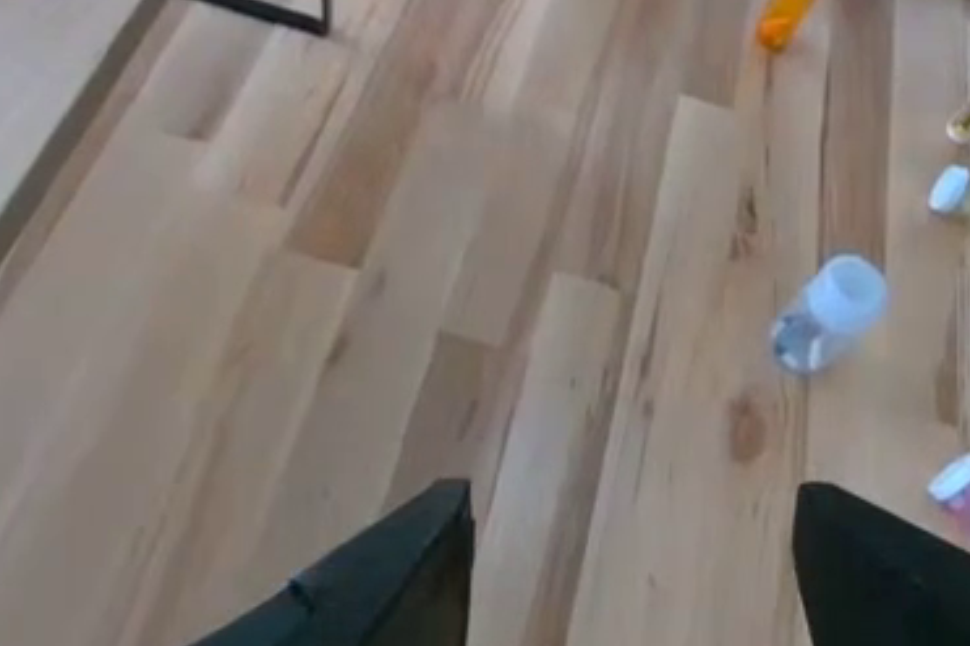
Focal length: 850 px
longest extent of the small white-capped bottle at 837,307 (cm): 6.6
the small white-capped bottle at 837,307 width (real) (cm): 3.3
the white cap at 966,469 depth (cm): 40.1
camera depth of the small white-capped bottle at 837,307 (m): 0.380
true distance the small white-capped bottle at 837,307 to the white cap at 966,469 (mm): 103
